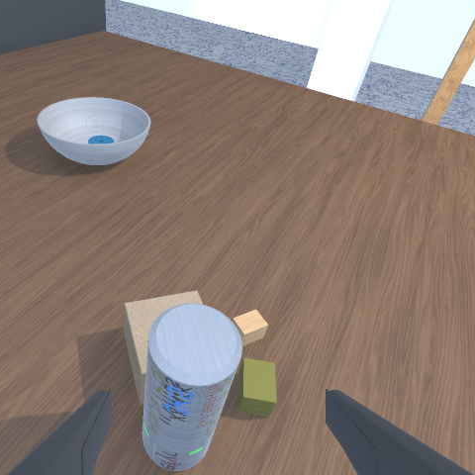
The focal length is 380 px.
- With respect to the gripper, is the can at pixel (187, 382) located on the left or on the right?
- left
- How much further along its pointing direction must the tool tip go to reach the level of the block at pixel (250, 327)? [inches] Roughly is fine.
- 9 in
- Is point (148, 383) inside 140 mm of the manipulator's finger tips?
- yep
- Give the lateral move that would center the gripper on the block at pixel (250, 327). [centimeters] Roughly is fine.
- 5 cm to the right
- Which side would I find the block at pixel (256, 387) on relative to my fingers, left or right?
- right
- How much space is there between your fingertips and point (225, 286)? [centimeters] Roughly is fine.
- 29 cm
